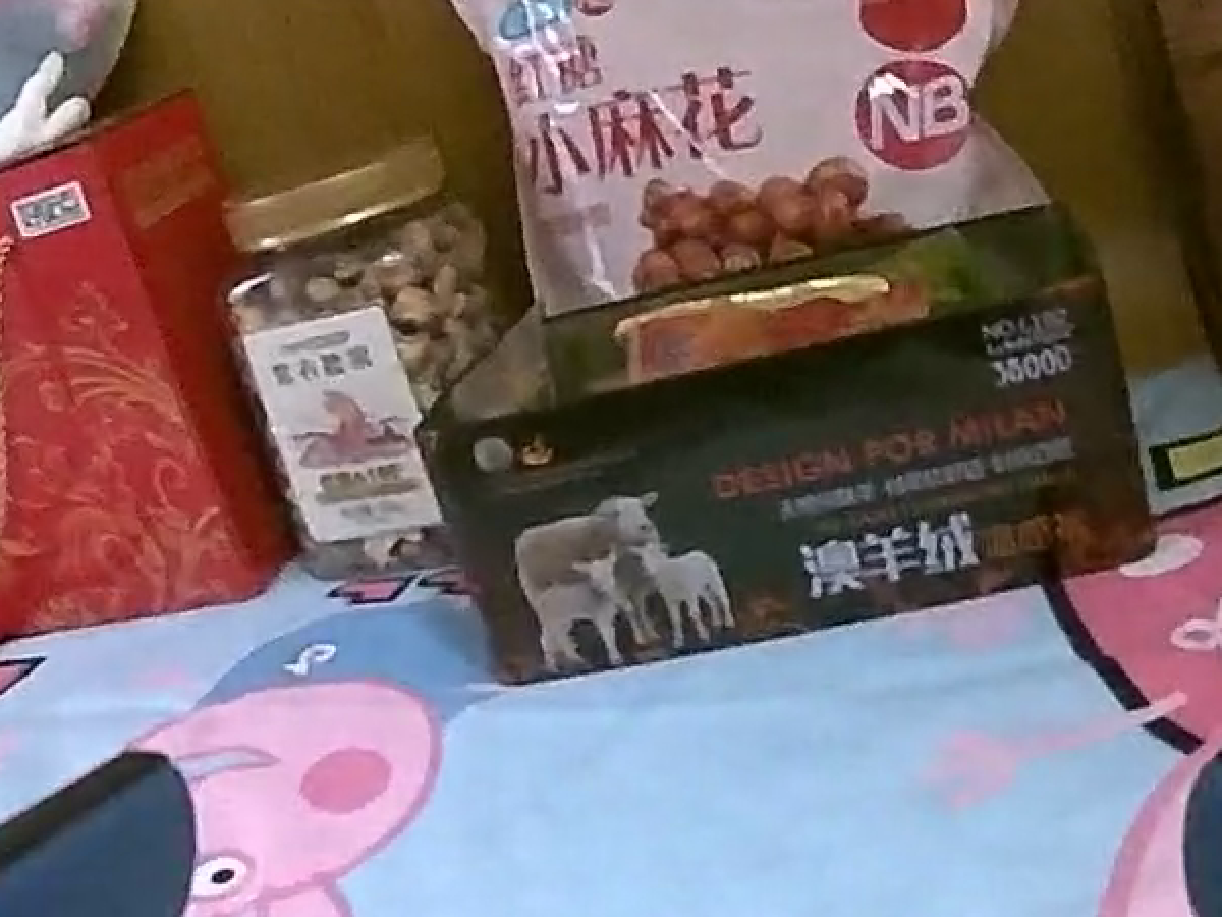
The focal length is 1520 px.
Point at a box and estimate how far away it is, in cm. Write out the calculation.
Location: (954, 443)
Edges: (448, 523), (1123, 377)
Span in the image = sqrt((1123 - 448)^2 + (523 - 377)^2) = 691 px
True span ≈ 19.5 cm
Distance = focal length * true span / span in the image = 1520 * 19.5 / 691 = 42.9 cm
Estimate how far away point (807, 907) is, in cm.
31.3
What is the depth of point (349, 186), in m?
0.54
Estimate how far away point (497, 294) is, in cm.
61.3
